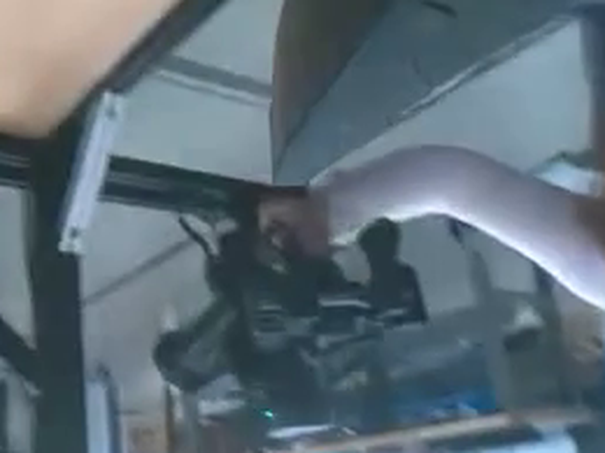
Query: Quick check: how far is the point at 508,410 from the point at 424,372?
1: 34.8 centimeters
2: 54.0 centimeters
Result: 2
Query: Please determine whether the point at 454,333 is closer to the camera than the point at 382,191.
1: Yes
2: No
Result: 2
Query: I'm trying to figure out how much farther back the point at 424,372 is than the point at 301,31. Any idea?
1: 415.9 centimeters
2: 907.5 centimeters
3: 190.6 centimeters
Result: 1
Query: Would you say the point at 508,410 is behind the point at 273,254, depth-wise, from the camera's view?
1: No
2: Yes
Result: 2
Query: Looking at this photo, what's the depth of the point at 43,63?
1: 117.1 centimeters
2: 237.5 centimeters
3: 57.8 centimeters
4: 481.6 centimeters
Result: 3
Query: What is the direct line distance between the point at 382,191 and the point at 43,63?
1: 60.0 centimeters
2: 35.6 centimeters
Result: 2
